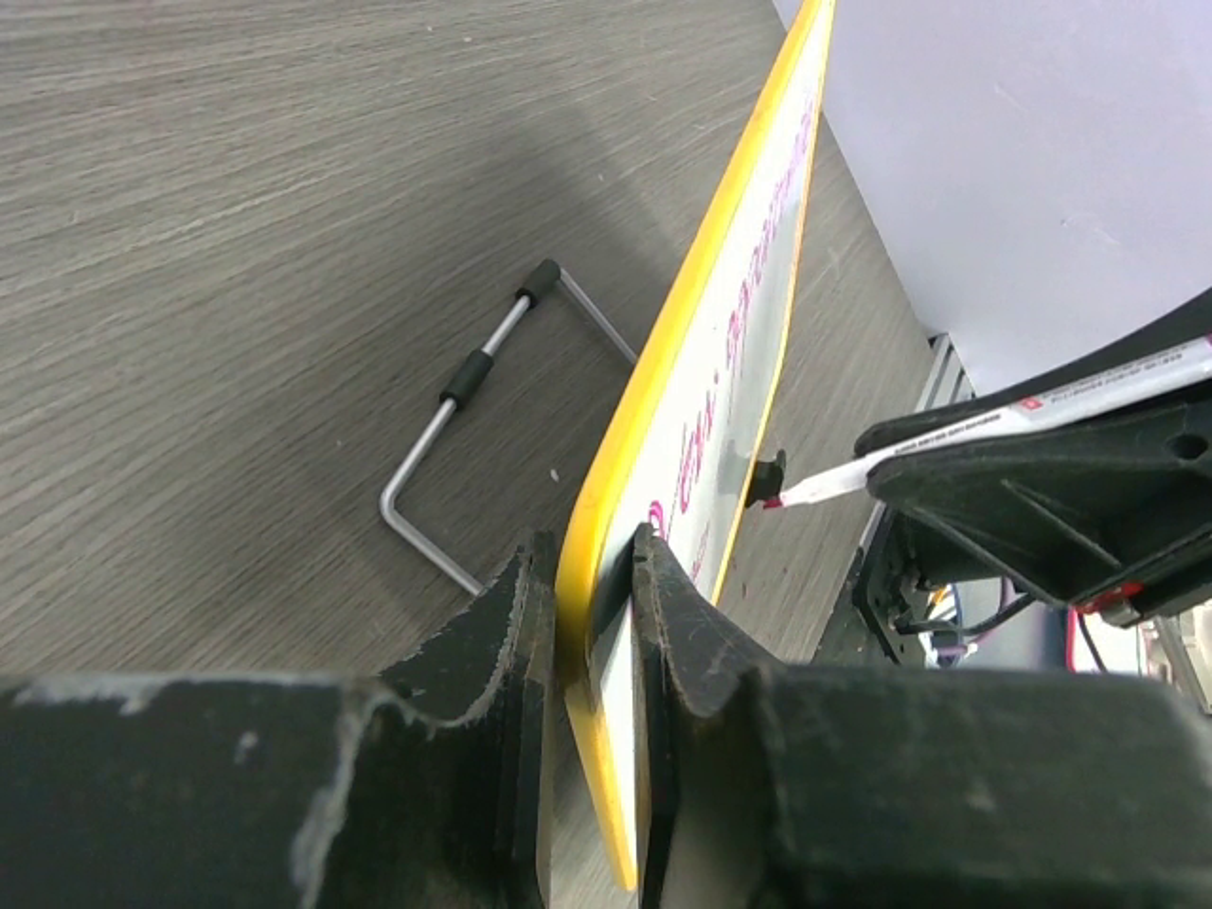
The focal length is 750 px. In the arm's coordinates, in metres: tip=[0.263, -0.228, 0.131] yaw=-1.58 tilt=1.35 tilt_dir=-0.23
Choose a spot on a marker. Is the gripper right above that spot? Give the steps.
Marker: at (1167, 370)
Going straight down, the gripper lands at: (329, 621)
Error right in the picture ≈ 0.127 m
Error up in the picture ≈ 0.054 m
Picture right, in the arm's axes = (cos(yaw), sin(yaw)) = (cos(-1.58), sin(-1.58)) = (-0.009, -1.000)
Picture up, in the arm's axes = (-sin(yaw), cos(yaw)) = (1.000, -0.009)
Move = error right · picture right + error up · picture up = 0.127 · (-0.009, -1.000) + 0.054 · (1.000, -0.009) = (0.053, -0.127) m
Target = tip + move = (0.263, -0.228) + (0.053, -0.127) = (0.316, -0.355) m
Distance to move = √(0.053² + (-0.127)²) = 0.138 m
Lined up (within 0.02 m)? 0.138 ≥ 0.02, so no
